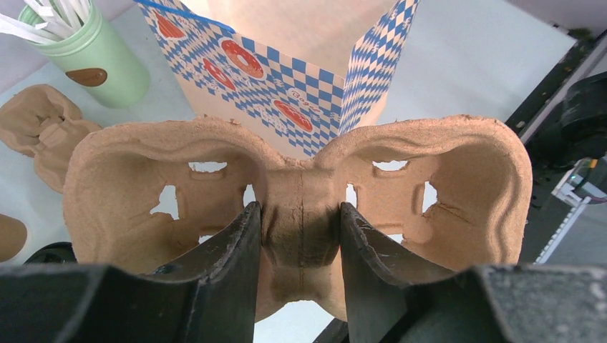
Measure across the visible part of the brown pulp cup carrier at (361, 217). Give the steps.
True size: about 21.1 cm
Edge pixels: (66, 221), (525, 216)
Apparent size = sqrt((525 - 66)^2 + (221 - 216)^2) = 459 px
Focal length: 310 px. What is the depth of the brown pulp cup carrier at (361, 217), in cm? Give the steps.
Distance from the camera = focal length * true size / apparent size = 310 * 21.1 / 459 = 14.3 cm
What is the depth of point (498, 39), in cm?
57.5
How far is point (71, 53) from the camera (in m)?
0.427
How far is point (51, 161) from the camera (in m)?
0.455
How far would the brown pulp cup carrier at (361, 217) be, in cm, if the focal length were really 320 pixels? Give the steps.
Distance from the camera = focal length * true size / apparent size = 320 * 21.1 / 459 = 14.7 cm
